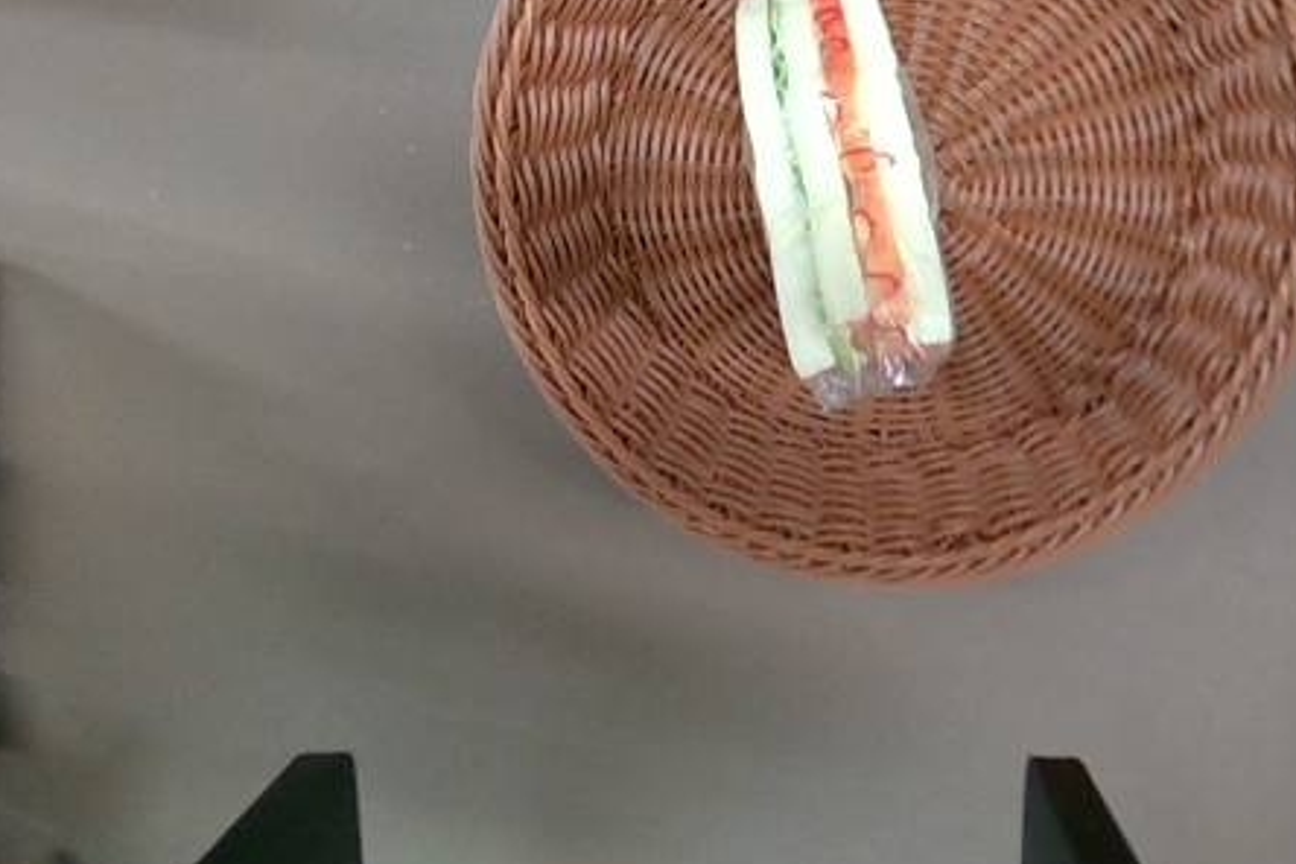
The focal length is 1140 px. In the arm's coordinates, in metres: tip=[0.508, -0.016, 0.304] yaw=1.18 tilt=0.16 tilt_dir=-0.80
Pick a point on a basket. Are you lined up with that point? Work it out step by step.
Basket: pixel (1157, 45)
Spot straight below the gripper: (796, 309)
Gap right in the picture ≈ 0.128 m
Gap up in the picture ≈ 0.099 m
Picture right, in the arm's axes = (cos(yaw), sin(yaw)) = (cos(1.18), sin(1.18)) = (0.381, 0.925)
Picture up, in the arm's axes = (-sin(yaw), cos(yaw)) = (-0.925, 0.381)
Move = gap right × picture right + gap up × picture up = 0.128 × (0.381, 0.925) + 0.099 × (-0.925, 0.381) = (-0.043, 0.156) m
Goal = tip + move = (0.508, -0.016) + (-0.043, 0.156) = (0.465, 0.140) m
Length of the move = √((-0.043)² + 0.156²) = 0.162 m
Lined up (within 0.02 m)? 0.162 ≥ 0.02, so no
